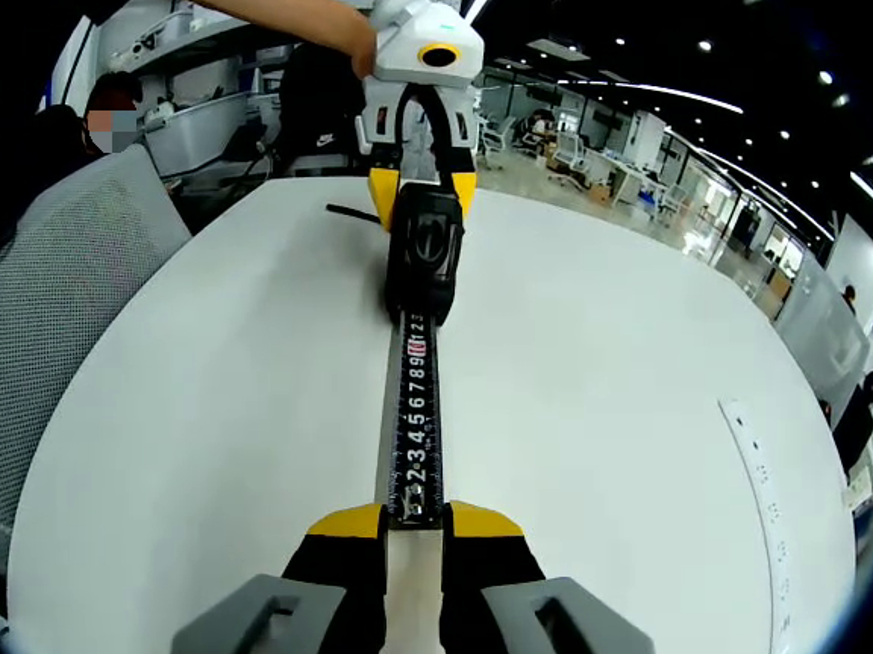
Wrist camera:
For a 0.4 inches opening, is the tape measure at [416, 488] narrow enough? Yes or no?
No.
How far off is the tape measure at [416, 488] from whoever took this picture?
~12 centimeters.
